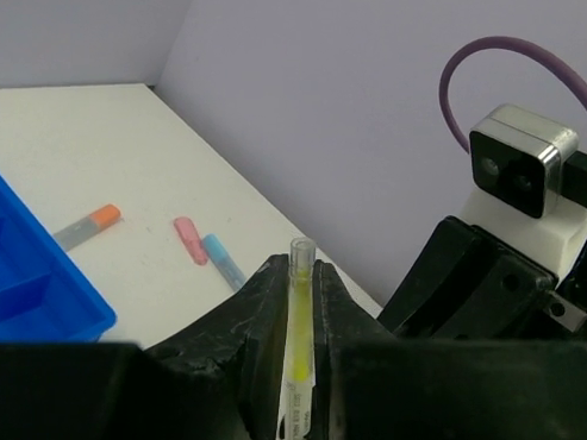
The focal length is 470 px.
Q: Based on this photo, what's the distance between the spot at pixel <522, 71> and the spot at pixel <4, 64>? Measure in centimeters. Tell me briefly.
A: Estimated: 75 cm.
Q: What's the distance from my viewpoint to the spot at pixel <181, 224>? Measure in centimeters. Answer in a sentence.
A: It's about 70 cm away.
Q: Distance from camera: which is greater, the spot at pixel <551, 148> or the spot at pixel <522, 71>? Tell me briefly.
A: Farther: the spot at pixel <522, 71>
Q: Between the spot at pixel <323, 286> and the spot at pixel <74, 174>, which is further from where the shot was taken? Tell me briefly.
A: The spot at pixel <74, 174>, by depth.
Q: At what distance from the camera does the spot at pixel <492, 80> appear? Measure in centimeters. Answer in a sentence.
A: Its depth is about 67 cm.
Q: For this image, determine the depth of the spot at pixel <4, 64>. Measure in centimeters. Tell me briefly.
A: Depth: 70 cm.
